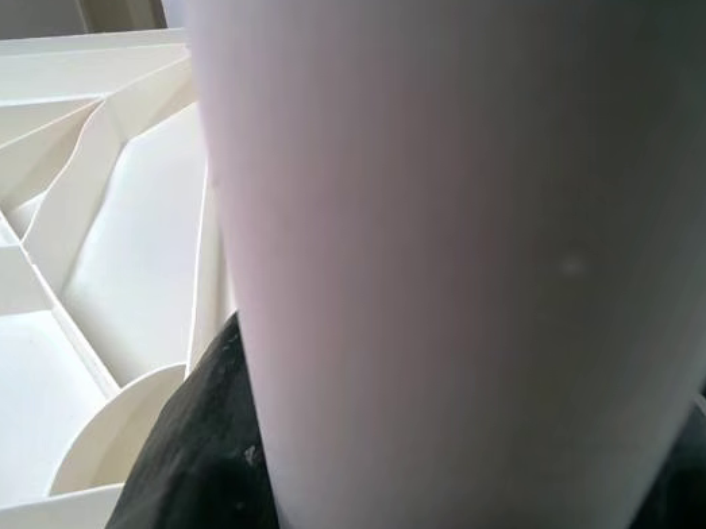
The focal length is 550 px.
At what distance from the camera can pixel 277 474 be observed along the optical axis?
62 mm

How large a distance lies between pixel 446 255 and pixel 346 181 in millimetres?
11

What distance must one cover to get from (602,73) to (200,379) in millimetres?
53

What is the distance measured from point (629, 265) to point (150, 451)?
0.05 m

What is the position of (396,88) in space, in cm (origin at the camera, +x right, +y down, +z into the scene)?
(0.3, -1.4, 4.2)

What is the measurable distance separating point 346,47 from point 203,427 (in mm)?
43

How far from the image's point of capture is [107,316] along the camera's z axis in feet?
0.71

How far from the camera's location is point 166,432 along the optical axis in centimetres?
6.3

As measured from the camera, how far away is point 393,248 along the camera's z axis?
1.92 inches

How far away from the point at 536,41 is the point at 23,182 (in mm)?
313

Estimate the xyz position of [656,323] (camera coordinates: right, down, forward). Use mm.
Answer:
(30, 6, 53)

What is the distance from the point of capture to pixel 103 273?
0.24m

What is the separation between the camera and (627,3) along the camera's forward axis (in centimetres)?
3.8

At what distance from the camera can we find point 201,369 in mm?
68

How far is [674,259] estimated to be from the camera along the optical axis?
0.162ft

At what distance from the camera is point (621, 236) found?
0.05 m

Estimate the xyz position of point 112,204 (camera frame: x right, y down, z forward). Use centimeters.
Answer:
(-12.4, -3.1, 28.3)
